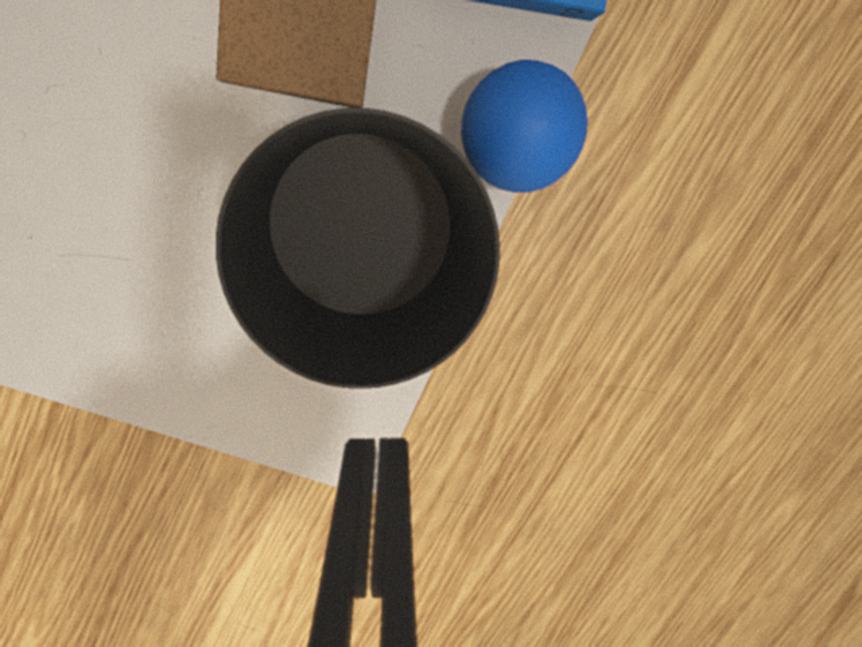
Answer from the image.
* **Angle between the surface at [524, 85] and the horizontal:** 37°
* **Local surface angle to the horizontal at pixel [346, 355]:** 89°
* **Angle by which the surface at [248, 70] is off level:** 0°
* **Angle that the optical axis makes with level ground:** 72°
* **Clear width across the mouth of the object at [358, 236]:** 3.3 inches
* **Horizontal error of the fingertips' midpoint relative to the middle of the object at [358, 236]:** 1.2 inches
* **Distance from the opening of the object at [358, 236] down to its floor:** 3.2 inches
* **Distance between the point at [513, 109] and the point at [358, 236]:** 3.5 inches
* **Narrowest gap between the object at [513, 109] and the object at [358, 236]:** 0.4 inches
